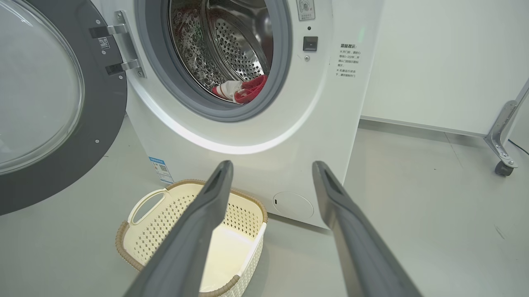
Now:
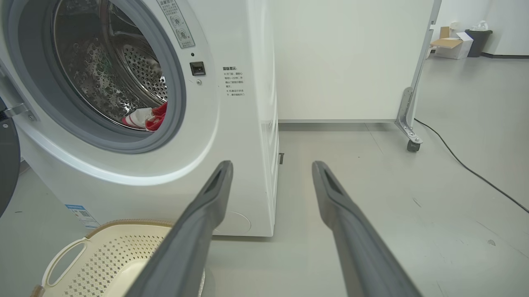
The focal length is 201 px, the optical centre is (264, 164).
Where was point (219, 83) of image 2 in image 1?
[331, 61]
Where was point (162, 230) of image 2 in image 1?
[230, 197]
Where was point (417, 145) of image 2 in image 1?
[510, 169]
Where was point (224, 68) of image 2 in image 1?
[342, 45]
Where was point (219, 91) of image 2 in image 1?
[327, 70]
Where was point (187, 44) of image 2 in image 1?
[306, 17]
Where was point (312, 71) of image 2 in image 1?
[400, 65]
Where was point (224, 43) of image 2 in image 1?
[351, 18]
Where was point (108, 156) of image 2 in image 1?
[198, 120]
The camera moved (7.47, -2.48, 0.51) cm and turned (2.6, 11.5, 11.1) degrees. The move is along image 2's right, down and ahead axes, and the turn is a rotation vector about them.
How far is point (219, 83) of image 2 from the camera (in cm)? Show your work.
Same point in image 1: (331, 61)
Lens distortion: small
With the camera's turn undone = (331, 61) rotated by (-2.6, -11.5, -11.1) degrees = (269, 69)
Disparity in x = 269 - 219 = 50 px
Pixels from centre = 269 - 264 = 5 px
Depth = (focal length · move right - pixels from centre · move ahead) / disparity = (201 · 7.47 - 5 · 0.51) / 50 = (1501.47 - 2.55) / 50 = 1498.92 / 50 = 30.0 cm
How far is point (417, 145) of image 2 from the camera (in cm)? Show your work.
Same point in image 1: (510, 169)
Lens distortion: too large to triangulate
Depth ≈ 76.5 cm
